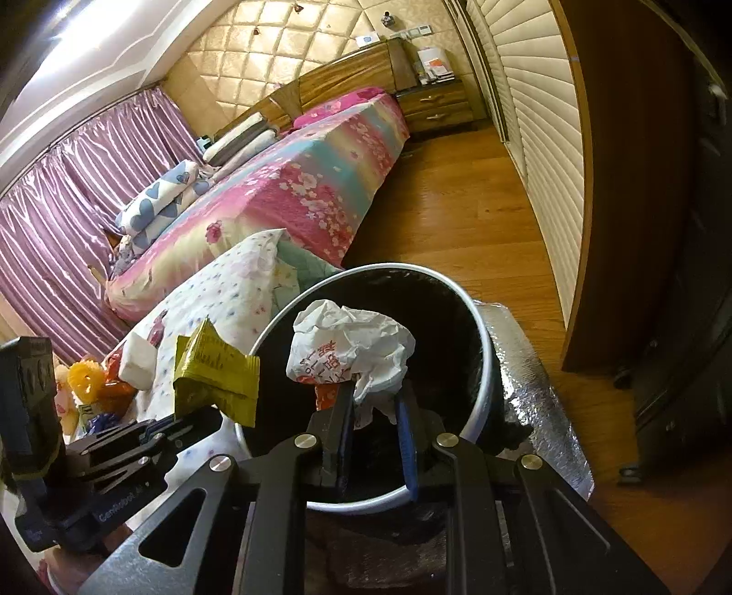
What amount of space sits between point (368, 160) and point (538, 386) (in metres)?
1.158

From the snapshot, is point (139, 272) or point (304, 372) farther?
point (139, 272)

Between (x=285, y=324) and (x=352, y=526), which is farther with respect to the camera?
(x=285, y=324)

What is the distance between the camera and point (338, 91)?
1.816m

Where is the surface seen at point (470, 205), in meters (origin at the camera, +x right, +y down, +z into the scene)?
(0.423, -0.475, 1.100)

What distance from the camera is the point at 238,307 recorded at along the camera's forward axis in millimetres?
284

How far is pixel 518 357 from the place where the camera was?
39.3 centimetres

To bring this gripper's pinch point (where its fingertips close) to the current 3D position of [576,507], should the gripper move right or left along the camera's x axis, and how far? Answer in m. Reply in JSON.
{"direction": "right", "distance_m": 0.050}

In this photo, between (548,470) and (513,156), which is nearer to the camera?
(548,470)

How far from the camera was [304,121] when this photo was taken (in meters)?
1.731

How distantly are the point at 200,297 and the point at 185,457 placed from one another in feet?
0.794

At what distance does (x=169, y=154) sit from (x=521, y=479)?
12.129 feet

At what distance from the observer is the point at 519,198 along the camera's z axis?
1.006 metres

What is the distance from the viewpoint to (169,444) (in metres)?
0.123

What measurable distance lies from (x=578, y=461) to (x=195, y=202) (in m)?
2.090

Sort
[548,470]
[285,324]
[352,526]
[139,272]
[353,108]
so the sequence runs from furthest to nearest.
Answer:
[353,108] → [139,272] → [285,324] → [352,526] → [548,470]

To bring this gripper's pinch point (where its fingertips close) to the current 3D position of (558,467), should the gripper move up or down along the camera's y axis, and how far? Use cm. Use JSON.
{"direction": "down", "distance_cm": 15.5}

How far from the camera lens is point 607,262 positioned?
305 mm

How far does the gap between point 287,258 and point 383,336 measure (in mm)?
362

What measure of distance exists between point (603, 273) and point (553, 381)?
0.990 ft

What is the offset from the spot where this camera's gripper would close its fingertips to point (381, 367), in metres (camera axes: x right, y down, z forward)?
(0.003, -0.016, -0.017)

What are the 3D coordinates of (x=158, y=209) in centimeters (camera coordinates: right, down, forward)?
(-140.8, -70.4, 139.0)

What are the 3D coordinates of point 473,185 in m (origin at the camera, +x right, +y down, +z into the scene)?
(0.490, -0.630, 1.201)

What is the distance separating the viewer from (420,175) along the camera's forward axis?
1.460 metres

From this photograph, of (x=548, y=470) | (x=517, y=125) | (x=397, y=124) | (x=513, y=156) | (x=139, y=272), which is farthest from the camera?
(x=397, y=124)

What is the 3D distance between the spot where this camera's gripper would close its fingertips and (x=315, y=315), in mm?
46

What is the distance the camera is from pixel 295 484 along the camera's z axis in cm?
6.1
